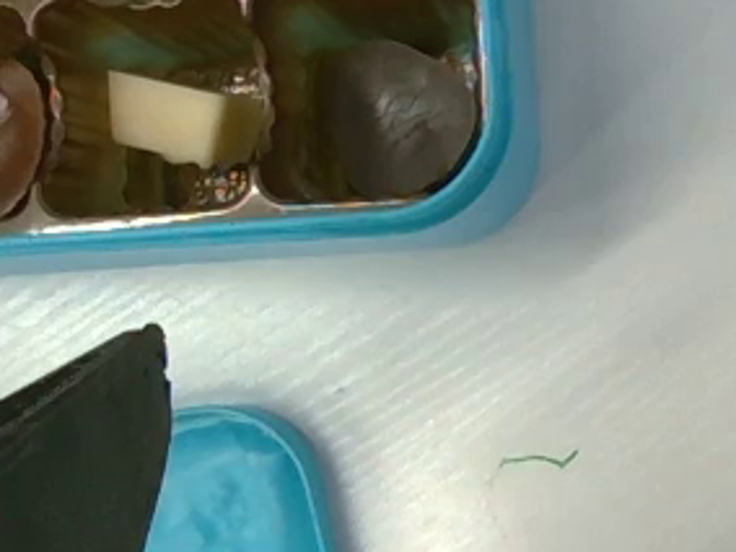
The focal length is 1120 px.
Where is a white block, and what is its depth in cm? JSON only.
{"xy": [198, 125], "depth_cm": 23.0}
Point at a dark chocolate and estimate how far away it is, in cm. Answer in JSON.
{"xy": [1, 117], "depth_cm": 23.5}
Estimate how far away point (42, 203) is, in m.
0.213
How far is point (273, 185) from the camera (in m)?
0.216
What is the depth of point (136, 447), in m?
0.133
